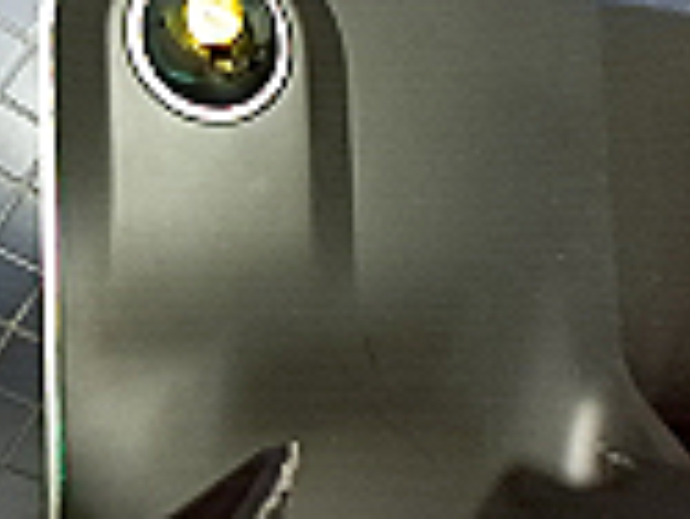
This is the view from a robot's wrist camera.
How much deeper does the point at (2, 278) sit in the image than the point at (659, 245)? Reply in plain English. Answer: Roughly 14.5 cm farther from the camera.
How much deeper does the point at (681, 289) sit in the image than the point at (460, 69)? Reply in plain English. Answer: Roughly 5.8 cm farther from the camera.
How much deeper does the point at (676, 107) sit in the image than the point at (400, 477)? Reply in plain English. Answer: Roughly 10.7 cm farther from the camera.
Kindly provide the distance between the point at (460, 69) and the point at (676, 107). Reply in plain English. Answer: ~17.0 cm
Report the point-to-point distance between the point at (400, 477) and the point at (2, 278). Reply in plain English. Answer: Around 38.5 cm, point to point.
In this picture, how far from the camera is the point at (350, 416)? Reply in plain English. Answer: About 18.1 cm.
